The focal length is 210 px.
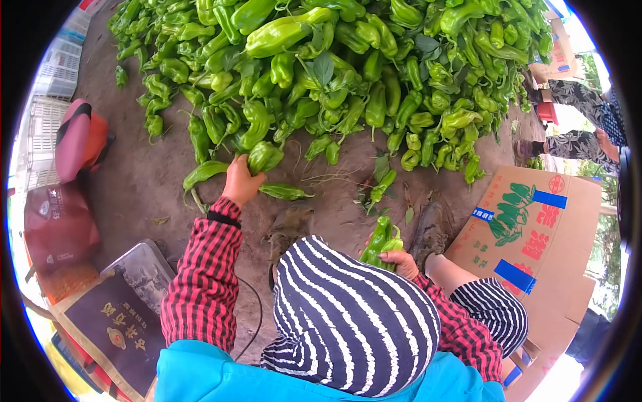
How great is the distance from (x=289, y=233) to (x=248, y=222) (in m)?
0.11

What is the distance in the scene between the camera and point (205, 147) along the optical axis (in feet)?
1.44

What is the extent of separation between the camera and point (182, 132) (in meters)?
0.43

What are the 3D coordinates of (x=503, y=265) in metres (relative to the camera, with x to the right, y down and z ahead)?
(0.513, 0.176, 0.385)

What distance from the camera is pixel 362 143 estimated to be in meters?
0.52

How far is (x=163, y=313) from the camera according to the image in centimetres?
19.1

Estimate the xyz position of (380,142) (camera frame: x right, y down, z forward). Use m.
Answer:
(0.162, -0.161, 0.525)

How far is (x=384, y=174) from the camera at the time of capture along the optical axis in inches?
21.54

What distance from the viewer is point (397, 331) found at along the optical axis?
110 mm

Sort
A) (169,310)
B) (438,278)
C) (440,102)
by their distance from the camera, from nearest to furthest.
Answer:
(169,310), (440,102), (438,278)

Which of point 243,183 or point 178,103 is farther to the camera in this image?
point 178,103

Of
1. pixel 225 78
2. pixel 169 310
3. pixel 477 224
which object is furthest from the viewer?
pixel 477 224

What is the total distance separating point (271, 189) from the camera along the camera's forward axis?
484 millimetres

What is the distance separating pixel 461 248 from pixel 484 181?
289 mm

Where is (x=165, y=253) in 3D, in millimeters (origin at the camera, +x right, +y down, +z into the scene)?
(-459, 150, 466)

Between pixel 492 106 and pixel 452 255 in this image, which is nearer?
pixel 492 106

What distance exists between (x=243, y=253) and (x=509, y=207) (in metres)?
0.83

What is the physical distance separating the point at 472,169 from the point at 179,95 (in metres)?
0.90

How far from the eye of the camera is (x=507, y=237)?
0.42 metres

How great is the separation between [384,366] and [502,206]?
708 mm

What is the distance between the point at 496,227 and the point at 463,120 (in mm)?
371

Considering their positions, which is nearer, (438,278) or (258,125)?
(258,125)

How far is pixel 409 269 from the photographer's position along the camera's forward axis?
1.030 feet
